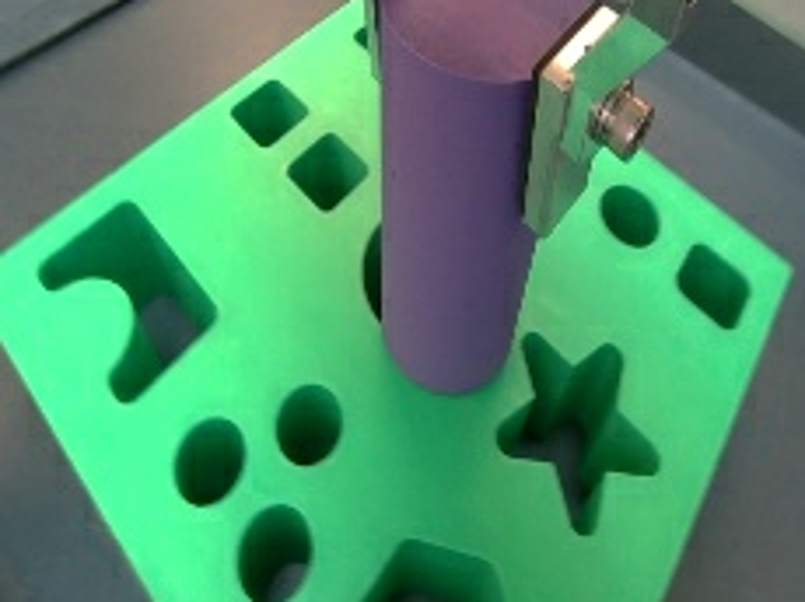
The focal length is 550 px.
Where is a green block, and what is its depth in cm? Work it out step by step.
Position in the image: (183, 393)
Endpoints: (50, 223), (677, 551)
Apparent size = √((677 - 50)² + (551 - 223)²) = 708 px
True size ≈ 23.9 cm
Depth = focal length · true size / apparent size = 550 · 23.9 / 708 = 18.6 cm
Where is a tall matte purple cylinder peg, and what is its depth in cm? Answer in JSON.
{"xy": [467, 15], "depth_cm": 12.2}
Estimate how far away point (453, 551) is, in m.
0.17
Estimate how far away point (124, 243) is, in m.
0.22
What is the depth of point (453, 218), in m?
0.13
